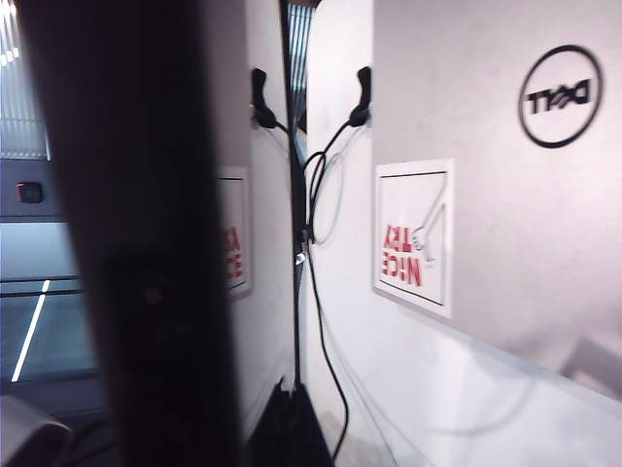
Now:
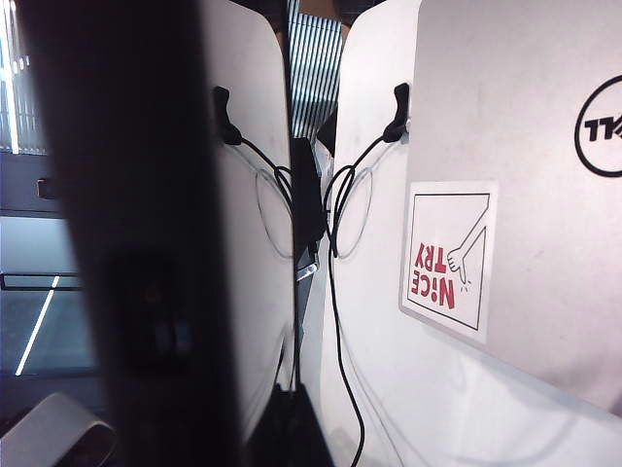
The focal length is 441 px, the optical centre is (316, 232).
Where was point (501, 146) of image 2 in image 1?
[455, 124]
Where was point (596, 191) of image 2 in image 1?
[540, 162]
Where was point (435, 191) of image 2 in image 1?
[398, 172]
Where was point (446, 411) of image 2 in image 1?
[421, 386]
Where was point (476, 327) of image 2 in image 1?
[442, 303]
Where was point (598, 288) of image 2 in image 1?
[546, 257]
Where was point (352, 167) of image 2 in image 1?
[323, 153]
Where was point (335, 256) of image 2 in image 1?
[313, 242]
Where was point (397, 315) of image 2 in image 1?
[371, 297]
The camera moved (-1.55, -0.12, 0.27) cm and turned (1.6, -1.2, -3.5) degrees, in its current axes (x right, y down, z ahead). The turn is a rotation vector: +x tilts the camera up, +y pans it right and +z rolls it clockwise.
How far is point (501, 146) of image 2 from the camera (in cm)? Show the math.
Same point in image 1: (455, 124)
Lens distortion: small
Corrected for the turn = (455, 124) rotated by (-1.6, 1.2, 3.5) degrees = (470, 145)
Parallax in x = 470 - 501 = -31 px
Pixels from centre = 470 - 316 = 154 px
Depth = (focal length * move right - pixels from centre * move ahead) / parallax = (441 * (-1.55) - 154 * 0.27) / (-31) = (-683.55 - 41.58) / (-31) = -725.13 / (-31) = 23.4 cm
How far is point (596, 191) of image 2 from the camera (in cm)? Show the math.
Same point in image 1: (540, 162)
Lens distortion: small
Corrected for the turn = (540, 162) rotated by (-1.6, 1.2, 3.5) degrees = (554, 188)
Parallax in x = 554 - 596 = -42 px
Pixels from centre = 554 - 316 = 238 px
Depth = (focal length * move right - pixels from centre * move ahead) / parallax = (441 * (-1.55) - 238 * 0.27) / (-42) = (-683.55 - 64.26) / (-42) = -747.81 / (-42) = 17.8 cm
